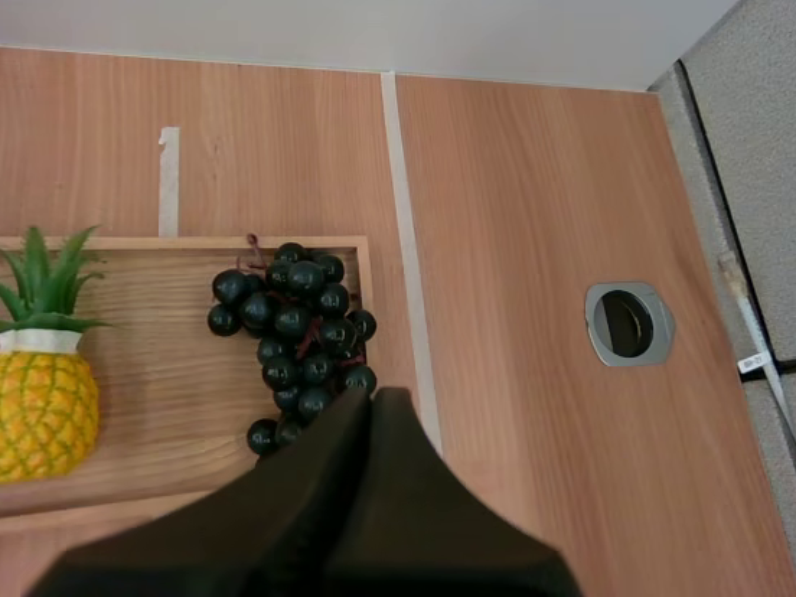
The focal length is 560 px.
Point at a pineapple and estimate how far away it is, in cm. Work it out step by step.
Location: (36, 394)
Edges: (39, 231), (39, 478)
Size in the image = 478 − 231 = 247 px
Physical size ≈ 12.2 cm
Depth = focal length × physical size / size in the image = 560 × 12.2 / 247 = 27.7 cm
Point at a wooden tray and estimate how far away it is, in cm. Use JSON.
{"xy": [183, 391], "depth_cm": 33.8}
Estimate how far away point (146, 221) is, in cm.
37.3
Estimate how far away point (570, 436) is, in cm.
40.7
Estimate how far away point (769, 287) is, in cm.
43.8
